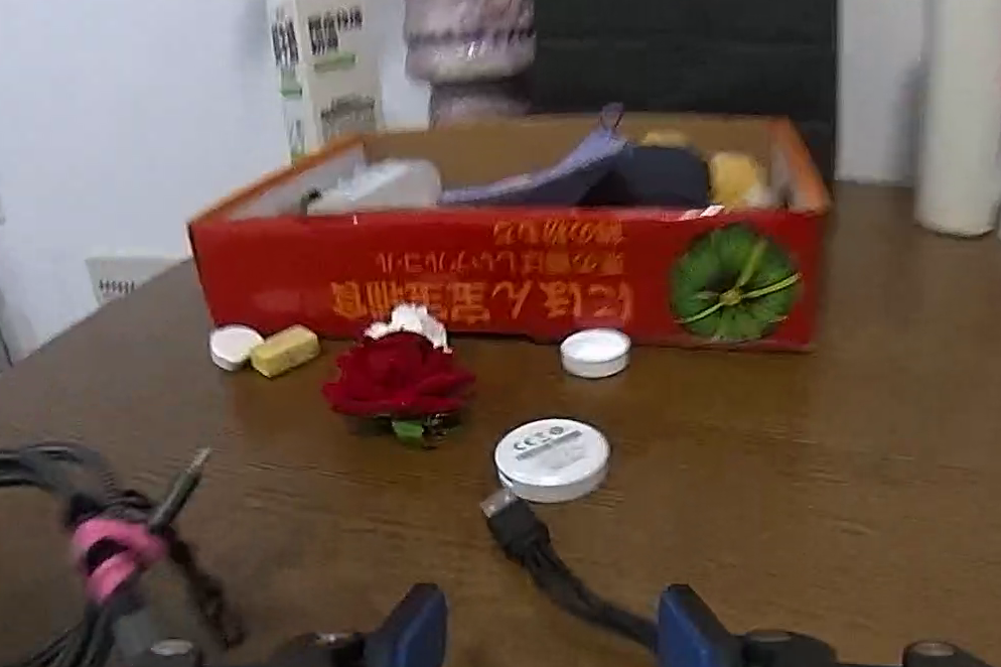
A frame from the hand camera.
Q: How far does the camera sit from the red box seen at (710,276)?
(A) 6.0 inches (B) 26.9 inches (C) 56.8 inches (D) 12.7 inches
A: (D) 12.7 inches
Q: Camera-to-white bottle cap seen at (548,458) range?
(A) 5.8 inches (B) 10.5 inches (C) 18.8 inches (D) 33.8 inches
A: (B) 10.5 inches
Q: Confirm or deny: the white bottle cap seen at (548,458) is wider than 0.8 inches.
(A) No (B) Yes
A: (B) Yes
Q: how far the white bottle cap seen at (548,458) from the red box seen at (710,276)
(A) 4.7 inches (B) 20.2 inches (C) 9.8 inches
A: (A) 4.7 inches
